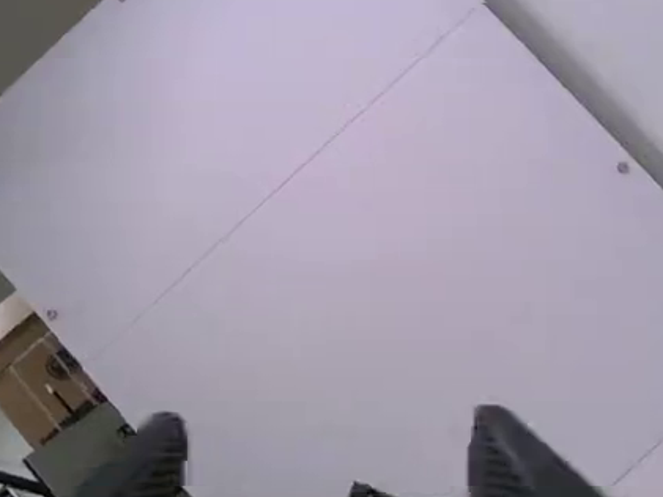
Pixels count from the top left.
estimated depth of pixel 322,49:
86 cm
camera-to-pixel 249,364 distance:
87 cm
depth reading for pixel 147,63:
87 cm
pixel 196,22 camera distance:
87 cm
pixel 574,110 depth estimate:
85 cm
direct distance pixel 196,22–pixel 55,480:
136 cm
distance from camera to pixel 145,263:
88 cm
